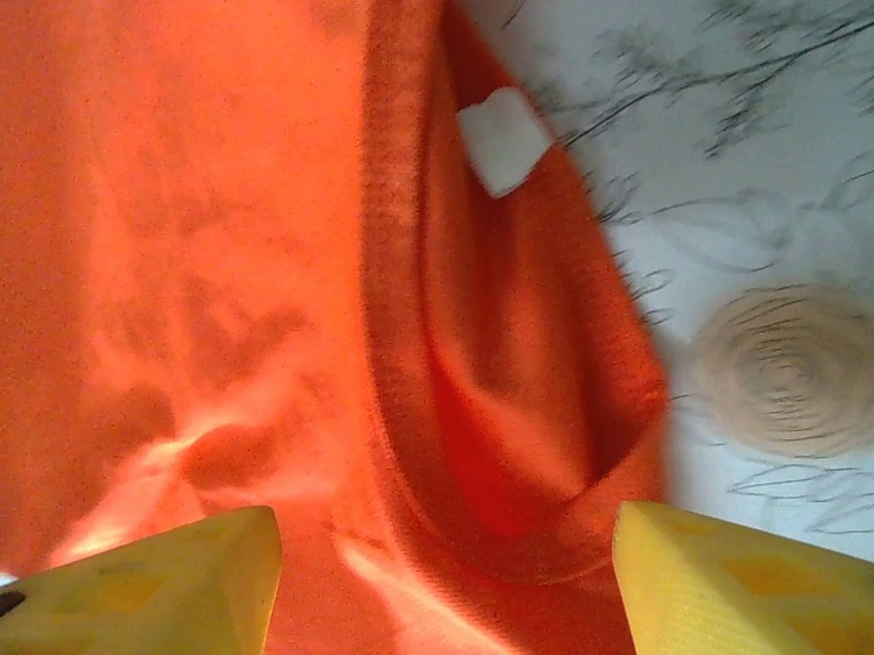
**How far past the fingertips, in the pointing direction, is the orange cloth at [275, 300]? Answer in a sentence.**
Looking down the gripper's axis, the fingertips are behind the orange cloth at [275, 300] by 10.3 centimetres.

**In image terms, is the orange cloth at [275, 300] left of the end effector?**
yes

